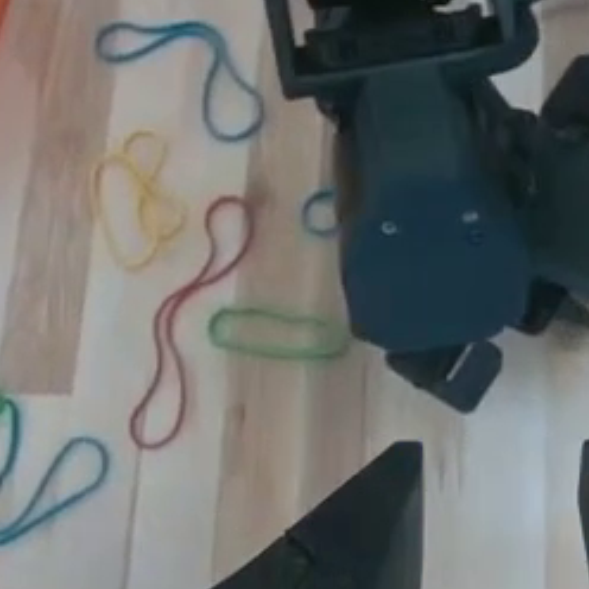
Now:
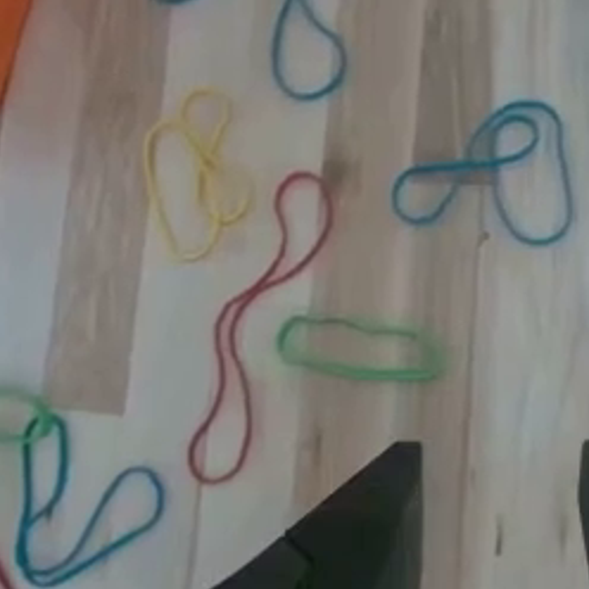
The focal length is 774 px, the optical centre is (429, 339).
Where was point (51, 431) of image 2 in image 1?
[3, 411]
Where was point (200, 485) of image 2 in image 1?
[140, 450]
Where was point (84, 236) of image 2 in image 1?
[36, 248]
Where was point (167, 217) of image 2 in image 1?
[111, 232]
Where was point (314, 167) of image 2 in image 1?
[238, 193]
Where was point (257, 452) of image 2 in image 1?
[191, 421]
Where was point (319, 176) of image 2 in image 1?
[242, 200]
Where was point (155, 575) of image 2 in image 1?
[99, 530]
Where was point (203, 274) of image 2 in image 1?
[142, 277]
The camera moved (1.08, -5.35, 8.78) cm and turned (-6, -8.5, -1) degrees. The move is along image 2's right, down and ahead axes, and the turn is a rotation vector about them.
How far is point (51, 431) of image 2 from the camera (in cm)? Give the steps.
In image 1: (3, 411)
Lens distortion: small
Without the rotation = (3, 411) rotated by (6, 8.5, 1) degrees = (143, 322)
Shift in y = 322 - 431 = -109 px
Pixels from centre = 322 - 339 = -17 px
Depth = (focal length * move down - pixels from centre * move ahead) / shift = (774 * (-5.35) - (-17) * 8.78) / (-109) = (-4140.9 - (-149.26)) / (-109) = -3991.64 / (-109) = 36.6 cm
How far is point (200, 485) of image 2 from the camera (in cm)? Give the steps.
In image 1: (140, 450)
Lens distortion: small
Without the rotation = (140, 450) rotated by (6, 8.5, 1) degrees = (266, 361)
Shift in y = 361 - 485 = -124 px
Pixels from centre = 361 - 339 = 22 px
Depth = (focal length * move down - pixels from centre * move ahead) / shift = (774 * (-5.35) - 22 * 8.78) / (-124) = (-4140.9 - 193.16) / (-124) = -4334.06 / (-124) = 35.0 cm
